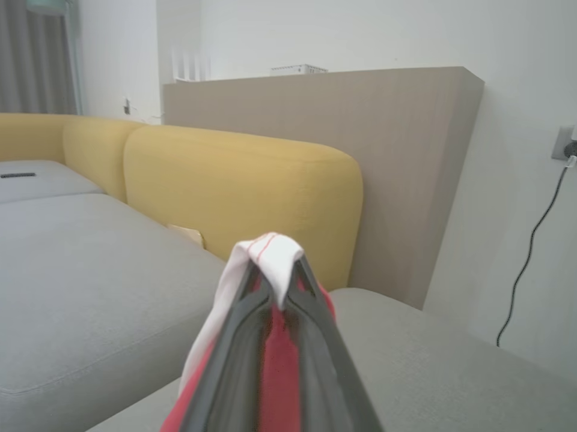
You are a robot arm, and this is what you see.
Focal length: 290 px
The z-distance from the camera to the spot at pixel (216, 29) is 1.6 metres.
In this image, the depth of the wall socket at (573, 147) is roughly 0.7 metres.
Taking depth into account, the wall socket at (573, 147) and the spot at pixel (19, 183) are 2.1 metres apart.
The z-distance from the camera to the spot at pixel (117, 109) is 2.1 metres.
